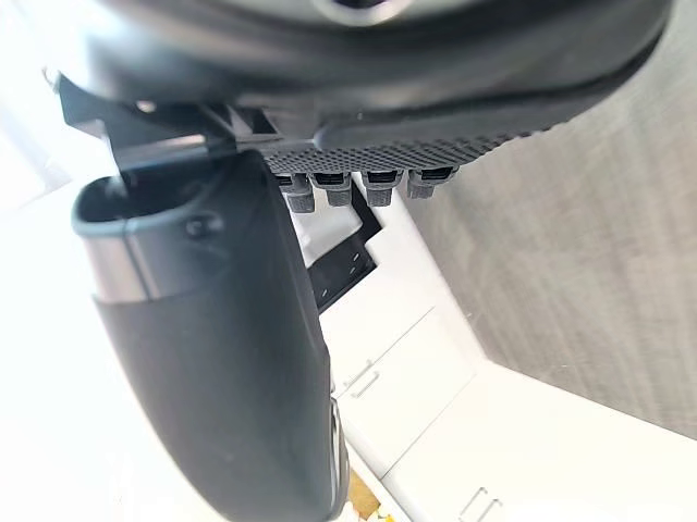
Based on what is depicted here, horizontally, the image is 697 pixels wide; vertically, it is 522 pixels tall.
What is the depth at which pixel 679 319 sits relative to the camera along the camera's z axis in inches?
27.30

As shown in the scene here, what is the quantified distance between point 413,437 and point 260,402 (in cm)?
133.1

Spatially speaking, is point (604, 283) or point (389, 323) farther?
point (389, 323)

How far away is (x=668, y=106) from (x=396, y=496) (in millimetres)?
1315

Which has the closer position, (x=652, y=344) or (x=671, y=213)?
(x=671, y=213)

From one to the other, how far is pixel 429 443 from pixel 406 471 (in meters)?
0.13

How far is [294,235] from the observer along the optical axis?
0.229 feet

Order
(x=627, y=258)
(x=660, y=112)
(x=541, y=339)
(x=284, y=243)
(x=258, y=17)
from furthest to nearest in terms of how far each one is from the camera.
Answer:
1. (x=541, y=339)
2. (x=627, y=258)
3. (x=660, y=112)
4. (x=284, y=243)
5. (x=258, y=17)

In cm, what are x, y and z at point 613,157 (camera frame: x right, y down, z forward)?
(48.0, -20.0, 60.5)

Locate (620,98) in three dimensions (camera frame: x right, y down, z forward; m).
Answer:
(0.445, -0.280, 0.544)

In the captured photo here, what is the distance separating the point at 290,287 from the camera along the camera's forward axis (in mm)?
62

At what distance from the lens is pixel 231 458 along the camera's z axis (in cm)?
5.8

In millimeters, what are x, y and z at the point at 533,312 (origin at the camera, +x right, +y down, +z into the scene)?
(556, 147, 1022)

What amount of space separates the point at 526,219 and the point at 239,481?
915mm

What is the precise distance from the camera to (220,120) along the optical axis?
5.2 cm

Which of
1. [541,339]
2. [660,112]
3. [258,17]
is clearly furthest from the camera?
[541,339]

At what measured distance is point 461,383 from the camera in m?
1.33

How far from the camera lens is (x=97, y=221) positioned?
0.04m

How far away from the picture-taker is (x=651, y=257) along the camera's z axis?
25.87 inches

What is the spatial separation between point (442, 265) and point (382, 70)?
4.043 feet

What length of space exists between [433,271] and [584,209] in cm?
62.8

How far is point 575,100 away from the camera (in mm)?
51
